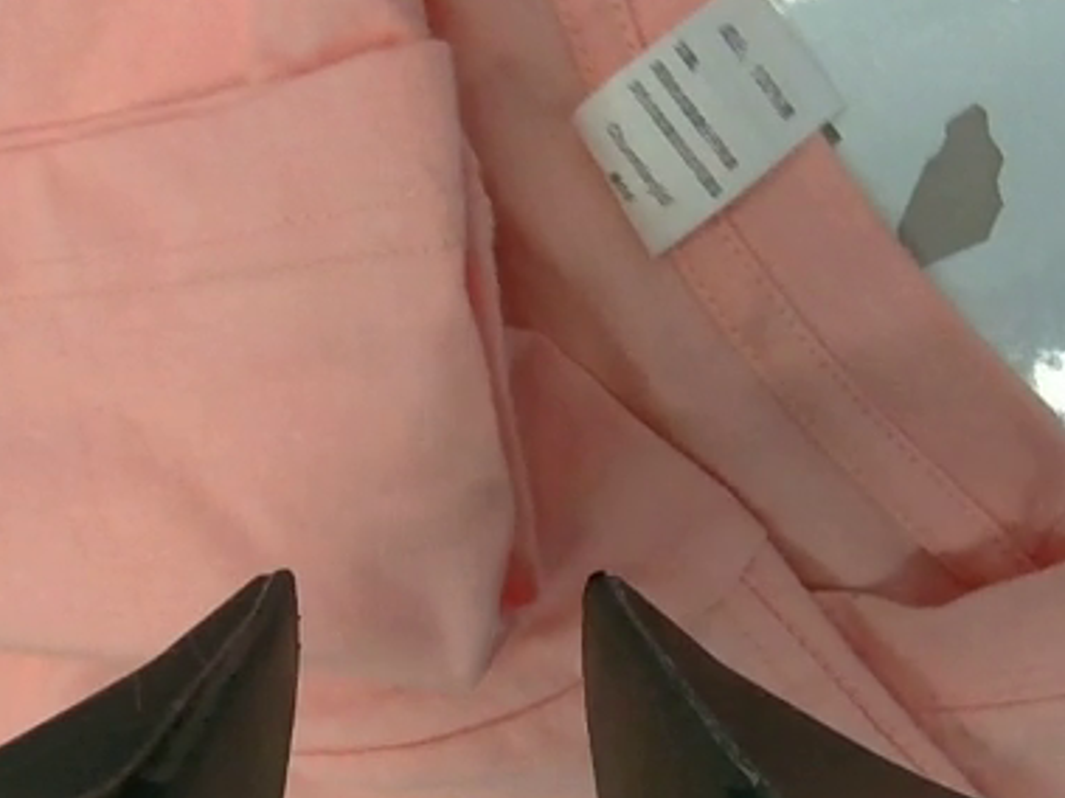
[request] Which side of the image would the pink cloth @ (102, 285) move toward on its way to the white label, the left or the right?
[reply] right
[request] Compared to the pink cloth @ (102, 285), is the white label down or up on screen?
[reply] up
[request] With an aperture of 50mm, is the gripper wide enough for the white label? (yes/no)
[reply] yes
